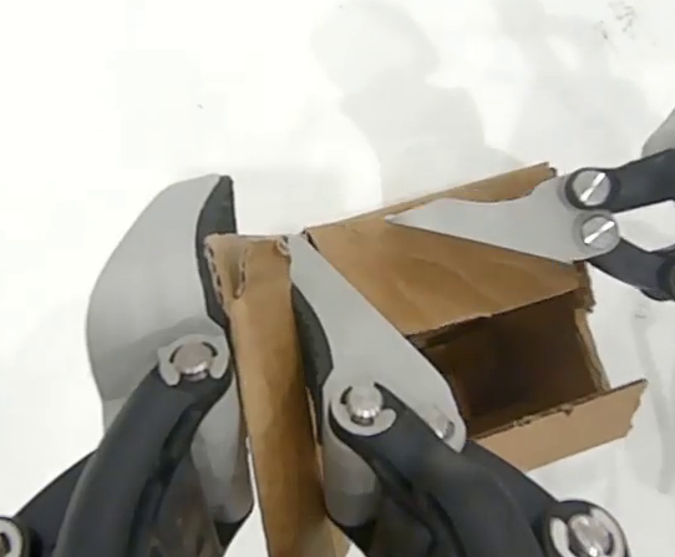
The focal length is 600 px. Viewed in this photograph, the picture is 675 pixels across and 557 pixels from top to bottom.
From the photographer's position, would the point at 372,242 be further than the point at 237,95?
No

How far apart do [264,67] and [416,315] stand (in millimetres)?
139

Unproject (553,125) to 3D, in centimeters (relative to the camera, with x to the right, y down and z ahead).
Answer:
(9.6, -6.8, 26.6)

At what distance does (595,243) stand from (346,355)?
0.249 ft

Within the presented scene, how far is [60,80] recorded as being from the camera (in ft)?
0.75

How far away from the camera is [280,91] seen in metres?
0.24

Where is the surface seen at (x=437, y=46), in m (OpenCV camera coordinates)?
(0.044, -0.101, 0.258)

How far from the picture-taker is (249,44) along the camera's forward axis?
0.24 metres

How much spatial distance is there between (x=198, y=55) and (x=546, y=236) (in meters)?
0.17

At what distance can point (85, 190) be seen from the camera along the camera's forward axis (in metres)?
0.23

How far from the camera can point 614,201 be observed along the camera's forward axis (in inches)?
5.35

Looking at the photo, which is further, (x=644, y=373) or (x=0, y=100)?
(x=644, y=373)

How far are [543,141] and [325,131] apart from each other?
98 mm

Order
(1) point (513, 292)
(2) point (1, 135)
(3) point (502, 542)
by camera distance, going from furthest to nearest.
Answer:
(2) point (1, 135), (1) point (513, 292), (3) point (502, 542)

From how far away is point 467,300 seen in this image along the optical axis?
0.16 meters

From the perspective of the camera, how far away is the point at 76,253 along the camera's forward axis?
22.7cm

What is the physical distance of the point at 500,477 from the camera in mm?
83

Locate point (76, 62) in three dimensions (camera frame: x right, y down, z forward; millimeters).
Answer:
(-106, -87, 230)

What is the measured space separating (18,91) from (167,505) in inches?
8.24

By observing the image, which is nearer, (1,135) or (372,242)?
(372,242)

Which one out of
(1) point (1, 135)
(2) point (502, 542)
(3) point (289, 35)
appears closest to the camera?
(2) point (502, 542)

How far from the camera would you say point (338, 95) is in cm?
24.9

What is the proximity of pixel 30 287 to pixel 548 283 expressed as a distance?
0.608 ft
